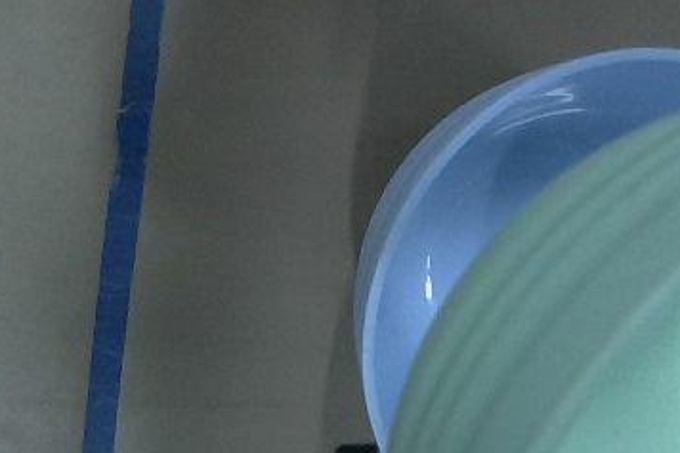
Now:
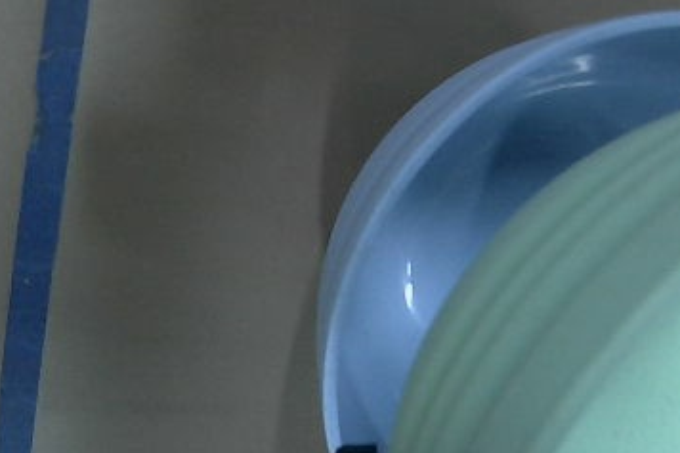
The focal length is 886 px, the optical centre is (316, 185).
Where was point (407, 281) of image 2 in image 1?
[428, 287]
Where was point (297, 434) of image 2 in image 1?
[339, 425]
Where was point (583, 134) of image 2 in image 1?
[569, 154]
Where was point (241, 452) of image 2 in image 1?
[292, 442]
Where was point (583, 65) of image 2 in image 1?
[565, 96]
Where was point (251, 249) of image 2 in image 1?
[294, 264]
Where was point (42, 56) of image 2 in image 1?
[120, 109]
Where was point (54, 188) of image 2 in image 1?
[131, 218]
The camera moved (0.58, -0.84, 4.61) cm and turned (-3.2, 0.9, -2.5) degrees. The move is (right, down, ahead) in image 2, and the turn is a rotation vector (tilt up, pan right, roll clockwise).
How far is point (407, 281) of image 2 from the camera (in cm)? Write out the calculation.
Same point in image 1: (428, 287)
Lens distortion: small
Without the rotation = (428, 287) rotated by (3.2, -0.9, 2.5) degrees = (410, 241)
Disparity in y = 241 − 281 = -40 px
Pixels from centre = 241 − 185 = 56 px
Depth = (focal length × move down − pixels from centre × move ahead) / disparity = (886 × (-0.84) − 56 × 4.61) / (-40) = (-744.24 − 258.16) / (-40) = -1002.4 / (-40) = 25.1 cm
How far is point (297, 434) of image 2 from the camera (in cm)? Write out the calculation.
Same point in image 1: (339, 425)
Lens distortion: small
Without the rotation = (339, 425) rotated by (3.2, -0.9, 2.5) degrees = (316, 373)
Disparity in y = 373 − 434 = -61 px
Pixels from centre = 373 − 185 = 188 px
Depth = (focal length × move down − pixels from centre × move ahead) / disparity = (886 × (-0.84) − 188 × 4.61) / (-61) = (-744.24 − 866.68) / (-61) = -1610.92 / (-61) = 26.4 cm
